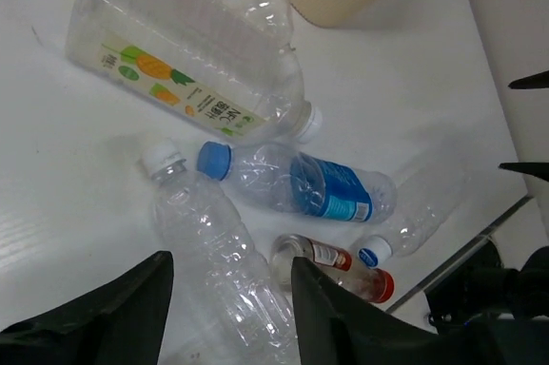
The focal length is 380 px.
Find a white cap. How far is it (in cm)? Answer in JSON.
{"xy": [374, 253], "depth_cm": 41.7}
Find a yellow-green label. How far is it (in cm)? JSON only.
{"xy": [128, 64], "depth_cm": 28.4}
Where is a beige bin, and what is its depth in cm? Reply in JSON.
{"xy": [325, 7], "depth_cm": 42.1}
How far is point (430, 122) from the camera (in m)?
0.559
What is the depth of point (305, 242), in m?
0.350
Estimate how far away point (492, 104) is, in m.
0.666
